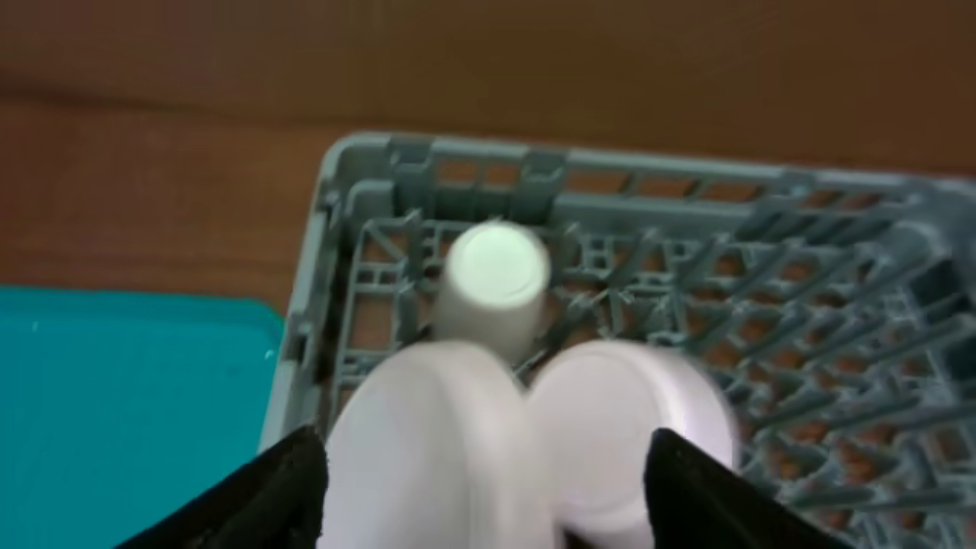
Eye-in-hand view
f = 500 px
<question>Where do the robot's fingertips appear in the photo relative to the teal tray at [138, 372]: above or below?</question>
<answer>Below.</answer>
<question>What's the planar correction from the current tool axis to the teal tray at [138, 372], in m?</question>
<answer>Left by 0.246 meters / down by 0.137 meters.</answer>
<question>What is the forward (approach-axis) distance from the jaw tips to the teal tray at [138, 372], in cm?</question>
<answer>21.2 centimeters.</answer>
